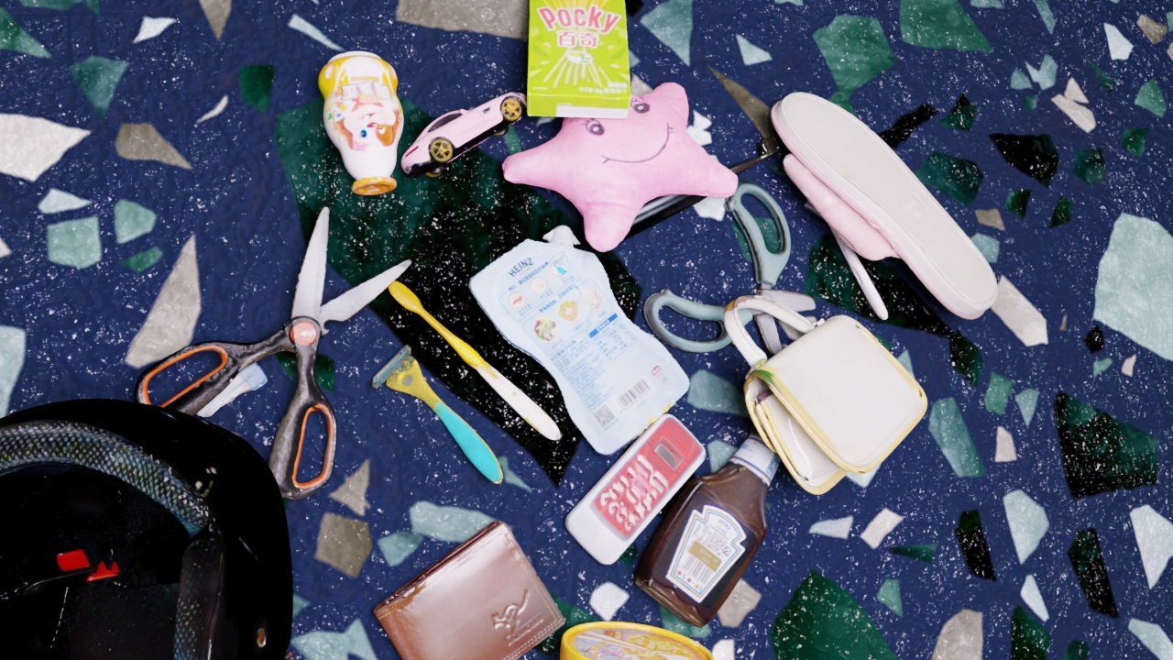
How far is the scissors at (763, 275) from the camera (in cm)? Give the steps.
Edges: (778, 203), (665, 343)
True span parallel to the image plane: about 16.5 cm
Span in pixels = sqrt((778 - 665)^2 + (343 - 203)^2) = 180 px
Focal length: about 840 px
Depth = focal length * true span / span in pixels = 840 * 16.5 / 180 = 77.0 cm
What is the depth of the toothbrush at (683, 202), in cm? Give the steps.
Edges: (631, 226), (781, 144)
True span parallel to the image plane: about 15.6 cm
Span in pixels = sqrt((781 - 631)^2 + (226 - 144)^2) = 171 px
Depth = focal length * true span / span in pixels = 840 * 15.6 / 171 = 76.6 cm
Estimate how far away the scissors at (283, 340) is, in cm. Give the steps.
Edges: (410, 262), (272, 473)
True span parallel to the image plane: about 19.2 cm
Span in pixels = sqrt((410 - 272)^2 + (473 - 262)^2) = 252 px
Depth = focal length * true span / span in pixels = 840 * 19.2 / 252 = 64.0 cm
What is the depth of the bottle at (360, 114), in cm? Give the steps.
Edges: (349, 51), (374, 195)
True span parallel to the image plane: about 11.9 cm
Span in pixels = sqrt((374 - 349)^2 + (195 - 51)^2) = 146 px
Depth = focal length * true span / span in pixels = 840 * 11.9 / 146 = 68.5 cm
